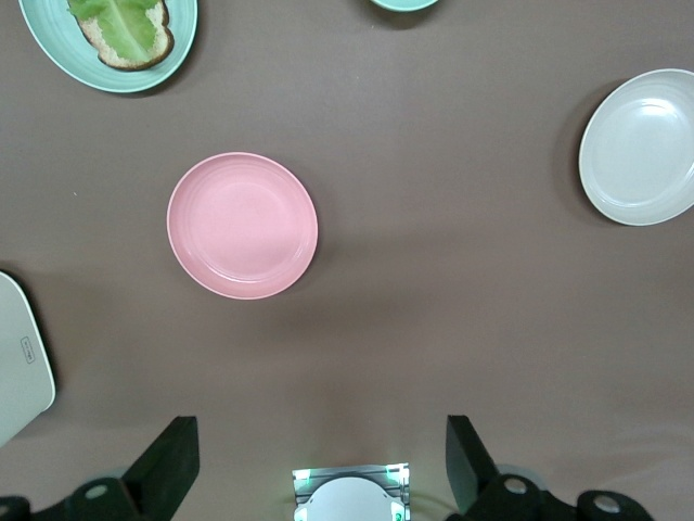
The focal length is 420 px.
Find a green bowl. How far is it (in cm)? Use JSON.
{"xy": [54, 27], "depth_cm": 49.0}
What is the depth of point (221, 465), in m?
0.687
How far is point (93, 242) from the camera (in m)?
0.578
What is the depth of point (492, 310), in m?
0.622
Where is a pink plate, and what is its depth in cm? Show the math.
Position in the image: (242, 223)
Edges: (167, 226), (317, 226)
Apparent size = 317 - 167 = 150 px
Physical size: about 19.7 cm
Depth = focal length * physical size / apparent size = 420 * 19.7 / 150 = 55.2 cm
